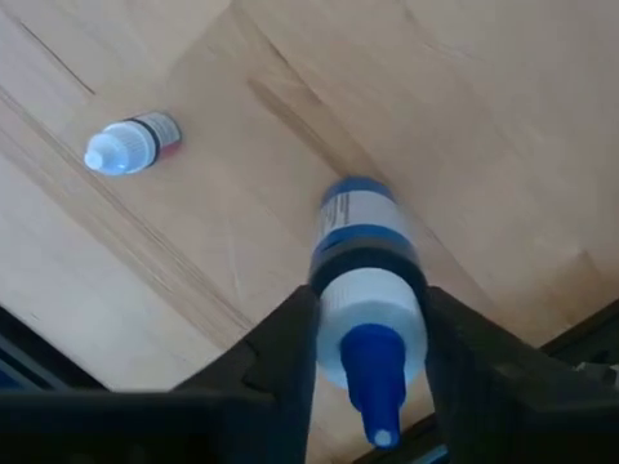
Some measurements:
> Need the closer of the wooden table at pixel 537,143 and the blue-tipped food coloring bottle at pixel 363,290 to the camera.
The blue-tipped food coloring bottle
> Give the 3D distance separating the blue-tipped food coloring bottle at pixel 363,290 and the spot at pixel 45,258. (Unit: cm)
16.9 cm
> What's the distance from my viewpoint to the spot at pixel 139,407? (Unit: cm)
3.4 cm
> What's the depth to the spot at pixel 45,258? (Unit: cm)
19.6 cm
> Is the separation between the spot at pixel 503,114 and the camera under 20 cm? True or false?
True
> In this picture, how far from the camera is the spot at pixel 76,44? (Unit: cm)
16.1 cm
